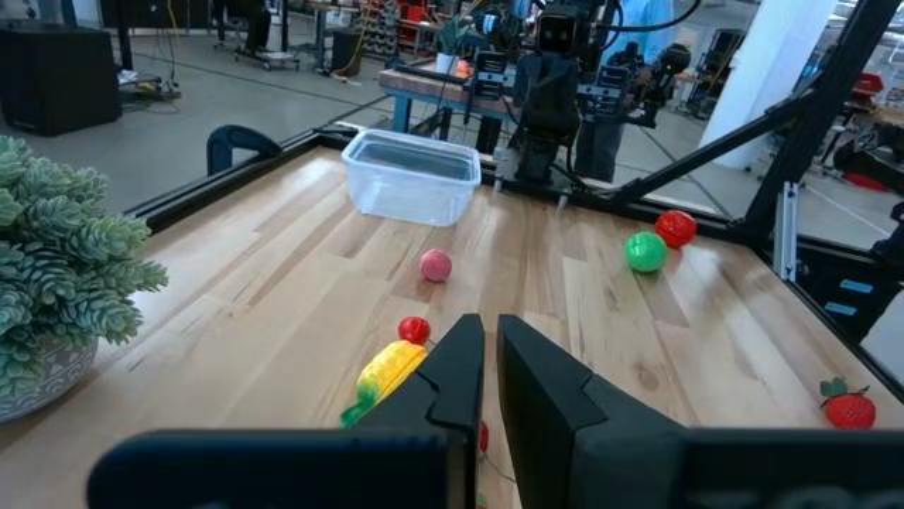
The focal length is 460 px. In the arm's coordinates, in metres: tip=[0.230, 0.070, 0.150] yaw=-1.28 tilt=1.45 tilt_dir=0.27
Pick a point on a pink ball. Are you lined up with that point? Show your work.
Pink ball: pixel (434, 265)
Spot straight below the gripper: below the image
Error right in the image ≈ -0.006 m
Error up in the image ≈ 0.315 m
Image right, in the arm's axes = (cos(yaw), sin(yaw)) = (cos(-1.28), sin(-1.28)) = (0.287, -0.958)
Image up, in the arm's axes = (-sin(yaw), cos(yaw)) = (0.958, 0.287)
Move = error right * image right + error up * image up = -0.006 * (0.287, -0.958) + 0.315 * (0.958, 0.287) = (0.300, 0.096) m
Goal = tip + move = (0.230, 0.070) + (0.300, 0.096) = (0.530, 0.166) m
Length of the move = sqrt(0.300^2 + 0.096^2) = 0.315 m
Lined up (within 0.02 m)? 0.315 >= 0.02, so no
